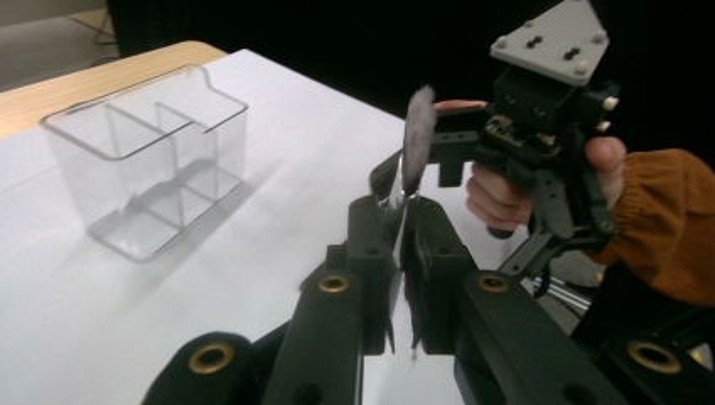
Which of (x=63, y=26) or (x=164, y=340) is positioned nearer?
(x=164, y=340)

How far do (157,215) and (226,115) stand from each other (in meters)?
0.105

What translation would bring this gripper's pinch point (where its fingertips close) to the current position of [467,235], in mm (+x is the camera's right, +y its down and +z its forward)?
(107, 27, 276)

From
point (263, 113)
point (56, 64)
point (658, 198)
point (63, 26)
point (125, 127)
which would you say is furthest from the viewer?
point (63, 26)

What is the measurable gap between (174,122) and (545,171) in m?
0.274

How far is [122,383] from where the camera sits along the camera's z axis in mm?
217

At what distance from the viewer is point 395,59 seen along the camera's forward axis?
92.2 centimetres

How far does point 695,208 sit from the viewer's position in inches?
11.11

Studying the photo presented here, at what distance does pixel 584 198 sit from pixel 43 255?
360 millimetres

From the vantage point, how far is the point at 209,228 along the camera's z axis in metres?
0.314

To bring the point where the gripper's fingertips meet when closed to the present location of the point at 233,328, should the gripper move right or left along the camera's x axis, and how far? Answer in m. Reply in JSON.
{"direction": "left", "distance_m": 0.098}

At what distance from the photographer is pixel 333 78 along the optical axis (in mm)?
1037

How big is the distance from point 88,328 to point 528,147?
302 mm

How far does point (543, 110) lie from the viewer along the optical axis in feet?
0.704

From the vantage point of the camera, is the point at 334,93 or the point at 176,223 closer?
the point at 176,223

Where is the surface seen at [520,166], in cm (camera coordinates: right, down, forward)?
(10.1, -2.3, 22.8)

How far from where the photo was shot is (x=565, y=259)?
1.445 meters

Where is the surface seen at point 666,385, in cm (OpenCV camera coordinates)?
(4.2, 2.5, 4.9)

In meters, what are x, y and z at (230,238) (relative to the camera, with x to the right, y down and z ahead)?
(-0.109, 0.030, 0.312)

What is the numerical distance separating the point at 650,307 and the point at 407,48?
0.724 metres

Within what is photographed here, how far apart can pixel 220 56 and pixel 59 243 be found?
15.97 inches

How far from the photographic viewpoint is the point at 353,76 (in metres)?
1.002

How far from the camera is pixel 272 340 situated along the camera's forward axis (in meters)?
0.065

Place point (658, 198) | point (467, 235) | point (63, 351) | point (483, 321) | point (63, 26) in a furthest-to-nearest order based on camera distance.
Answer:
point (63, 26) → point (467, 235) → point (658, 198) → point (63, 351) → point (483, 321)

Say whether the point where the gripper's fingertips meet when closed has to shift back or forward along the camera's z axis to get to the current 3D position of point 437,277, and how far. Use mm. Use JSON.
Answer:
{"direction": "back", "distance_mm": 38}

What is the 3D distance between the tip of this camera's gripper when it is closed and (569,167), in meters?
0.157
